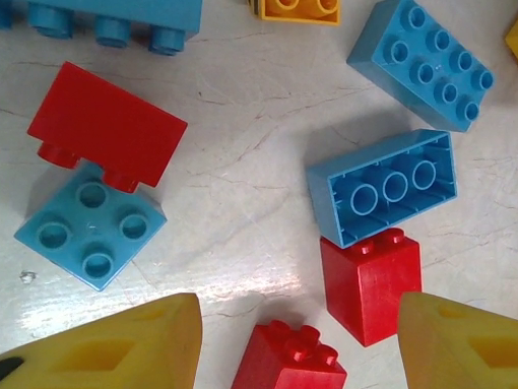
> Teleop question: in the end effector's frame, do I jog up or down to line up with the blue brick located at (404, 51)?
Up.
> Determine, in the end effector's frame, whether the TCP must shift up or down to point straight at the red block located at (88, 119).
Up.
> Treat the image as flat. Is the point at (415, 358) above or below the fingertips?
Below.
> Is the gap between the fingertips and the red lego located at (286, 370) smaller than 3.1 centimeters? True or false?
False.
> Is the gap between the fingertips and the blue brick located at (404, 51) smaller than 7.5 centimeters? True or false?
False.
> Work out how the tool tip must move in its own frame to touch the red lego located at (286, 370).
Left by 0.4 centimeters, down by 6.3 centimeters and forward by 3.2 centimeters.
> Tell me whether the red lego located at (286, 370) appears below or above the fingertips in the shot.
Below.
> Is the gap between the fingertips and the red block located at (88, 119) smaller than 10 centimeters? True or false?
True.
